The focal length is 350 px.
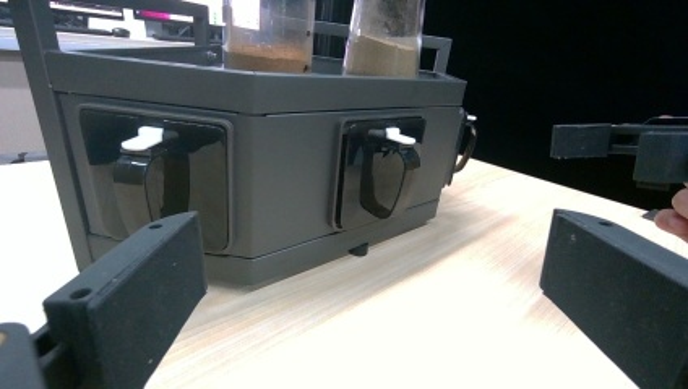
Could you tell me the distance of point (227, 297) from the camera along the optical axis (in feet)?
0.719

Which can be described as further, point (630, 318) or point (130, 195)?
point (130, 195)

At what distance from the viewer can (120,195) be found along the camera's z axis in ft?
0.560

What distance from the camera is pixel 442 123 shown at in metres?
0.294

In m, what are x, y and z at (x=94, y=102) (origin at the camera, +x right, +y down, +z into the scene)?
(-0.130, -0.048, 0.182)

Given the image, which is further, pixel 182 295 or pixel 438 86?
pixel 438 86

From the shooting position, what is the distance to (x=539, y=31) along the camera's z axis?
2.828ft

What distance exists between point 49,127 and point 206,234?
0.330ft

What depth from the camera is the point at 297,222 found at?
0.751 ft

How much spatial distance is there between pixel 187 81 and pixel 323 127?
0.077 m

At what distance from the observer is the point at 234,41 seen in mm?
211

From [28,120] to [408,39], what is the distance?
1879 mm

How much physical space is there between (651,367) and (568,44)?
97.5cm

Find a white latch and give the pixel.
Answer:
[401,133]

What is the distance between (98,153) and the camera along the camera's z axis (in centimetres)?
19.0

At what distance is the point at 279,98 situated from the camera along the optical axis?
0.184m

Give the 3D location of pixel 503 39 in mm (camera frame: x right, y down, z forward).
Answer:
(420, -409, 920)

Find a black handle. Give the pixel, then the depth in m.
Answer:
(382,172), 0.246 m
